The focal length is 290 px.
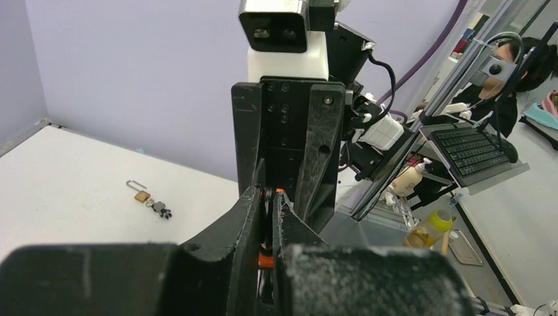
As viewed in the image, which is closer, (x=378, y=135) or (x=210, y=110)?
(x=378, y=135)

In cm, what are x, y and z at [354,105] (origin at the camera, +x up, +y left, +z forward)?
(6.1, -8.3, 30.6)

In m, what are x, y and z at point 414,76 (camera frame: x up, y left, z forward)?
(0.230, -0.371, 0.768)

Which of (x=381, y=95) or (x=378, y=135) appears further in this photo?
(x=381, y=95)

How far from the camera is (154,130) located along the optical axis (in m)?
0.876

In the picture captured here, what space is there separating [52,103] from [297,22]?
97.4cm

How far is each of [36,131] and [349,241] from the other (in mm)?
979

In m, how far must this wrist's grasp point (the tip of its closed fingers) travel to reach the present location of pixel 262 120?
0.063

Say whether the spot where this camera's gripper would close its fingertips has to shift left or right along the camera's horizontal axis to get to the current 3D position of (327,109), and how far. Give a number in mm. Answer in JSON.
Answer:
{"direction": "right", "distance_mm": 37}

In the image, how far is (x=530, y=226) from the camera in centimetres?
202.8

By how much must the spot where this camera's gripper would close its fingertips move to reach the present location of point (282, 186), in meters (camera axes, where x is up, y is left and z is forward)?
(-0.003, -0.009, 0.073)

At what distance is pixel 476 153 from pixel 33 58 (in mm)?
1191

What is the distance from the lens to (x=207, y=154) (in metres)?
0.916

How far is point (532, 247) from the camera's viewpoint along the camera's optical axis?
1988mm

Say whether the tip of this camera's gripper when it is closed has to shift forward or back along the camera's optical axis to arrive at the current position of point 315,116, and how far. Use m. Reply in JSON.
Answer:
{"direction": "forward", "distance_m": 0.033}

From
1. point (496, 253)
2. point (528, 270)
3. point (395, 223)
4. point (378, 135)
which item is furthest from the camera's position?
point (496, 253)

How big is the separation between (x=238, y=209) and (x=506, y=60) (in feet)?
2.471

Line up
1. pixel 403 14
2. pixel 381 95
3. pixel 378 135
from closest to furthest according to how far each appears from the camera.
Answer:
pixel 378 135
pixel 403 14
pixel 381 95

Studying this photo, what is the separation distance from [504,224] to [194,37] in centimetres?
263.2

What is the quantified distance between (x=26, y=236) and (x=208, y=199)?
0.404 metres

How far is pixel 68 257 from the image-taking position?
3.3cm

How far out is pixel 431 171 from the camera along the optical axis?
54.09 inches

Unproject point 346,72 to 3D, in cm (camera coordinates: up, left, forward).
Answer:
(7.9, -6.1, 25.3)

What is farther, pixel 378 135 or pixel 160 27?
pixel 160 27

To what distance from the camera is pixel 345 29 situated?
0.235m

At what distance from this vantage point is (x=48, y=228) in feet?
2.019

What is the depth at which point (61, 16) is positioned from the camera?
69.8 centimetres
